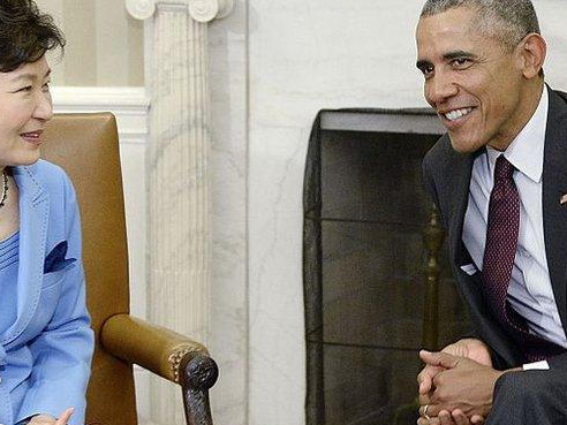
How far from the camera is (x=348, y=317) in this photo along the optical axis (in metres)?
4.14

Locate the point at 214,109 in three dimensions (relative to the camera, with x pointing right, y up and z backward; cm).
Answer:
(-19, 29, -408)

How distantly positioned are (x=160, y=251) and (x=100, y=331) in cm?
127

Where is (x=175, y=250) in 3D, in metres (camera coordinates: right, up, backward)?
(-0.30, -0.11, -4.01)

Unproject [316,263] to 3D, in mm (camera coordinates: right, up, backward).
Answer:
(92, -142, -4051)

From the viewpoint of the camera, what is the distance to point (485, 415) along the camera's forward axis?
2.37m

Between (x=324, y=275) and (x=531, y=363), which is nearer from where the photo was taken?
(x=531, y=363)

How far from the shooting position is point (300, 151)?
4096 mm

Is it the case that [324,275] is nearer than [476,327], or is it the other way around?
[476,327]

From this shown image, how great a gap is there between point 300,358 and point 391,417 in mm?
313

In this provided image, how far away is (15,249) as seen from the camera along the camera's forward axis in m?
2.43

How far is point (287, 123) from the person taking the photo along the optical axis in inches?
161

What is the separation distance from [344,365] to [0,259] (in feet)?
6.26

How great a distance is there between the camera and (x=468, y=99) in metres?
2.54

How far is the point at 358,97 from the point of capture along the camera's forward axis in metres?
4.05

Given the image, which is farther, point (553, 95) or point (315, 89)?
point (315, 89)

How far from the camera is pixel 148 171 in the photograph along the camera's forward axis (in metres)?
4.08

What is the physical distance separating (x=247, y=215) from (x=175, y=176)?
274 millimetres

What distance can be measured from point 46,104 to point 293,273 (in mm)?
1835

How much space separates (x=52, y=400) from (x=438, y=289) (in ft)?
5.97

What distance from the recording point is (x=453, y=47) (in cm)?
254
